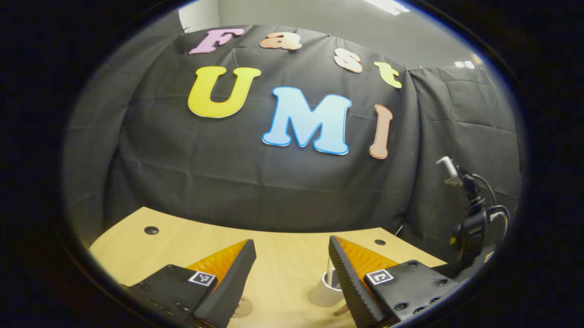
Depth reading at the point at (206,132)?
Approx. 625 millimeters.
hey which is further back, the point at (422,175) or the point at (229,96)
The point at (422,175).
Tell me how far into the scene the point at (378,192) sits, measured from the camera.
Approx. 819 millimeters.
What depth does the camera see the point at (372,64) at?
Approx. 802 millimeters.
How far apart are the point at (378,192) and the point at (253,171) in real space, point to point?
Approx. 728 millimeters.
